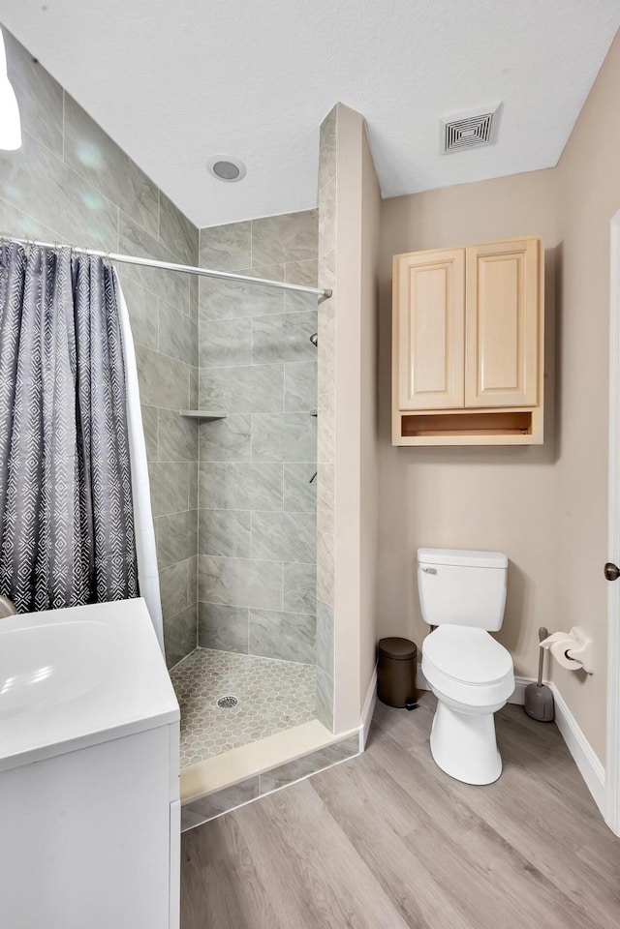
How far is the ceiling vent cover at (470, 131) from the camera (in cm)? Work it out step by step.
Endpoints: (441, 153), (501, 103)
Real span ≈ 33.3 cm
Apparent span = √((501 − 441)² + (153 − 103)²) = 78 px
Focal length ≈ 420 px
Distance = focal length × real span ÷ apparent span = 420 × 33.3 ÷ 78 = 179.3 cm
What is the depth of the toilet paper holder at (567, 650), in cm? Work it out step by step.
Endpoints: (539, 644), (593, 644)
Real span ≈ 21.1 cm
Apparent span = 593 − 539 = 54 px
Distance = focal length × real span ÷ apparent span = 420 × 21.1 ÷ 54 = 164.1 cm
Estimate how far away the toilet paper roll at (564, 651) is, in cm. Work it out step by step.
Endpoints: (555, 633), (572, 671)
Real span ≈ 16.6 cm
Apparent span = √((572 − 555)² + (671 − 633)²) = 42 px
Distance = focal length × real span ÷ apparent span = 420 × 16.6 ÷ 42 = 166.0 cm
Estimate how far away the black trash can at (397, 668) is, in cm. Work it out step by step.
Endpoints: (397, 637), (397, 708)
Real span ≈ 35.2 cm
Apparent span = 708 − 637 = 71 px
Distance = focal length × real span ÷ apparent span = 420 × 35.2 ÷ 71 = 208.2 cm
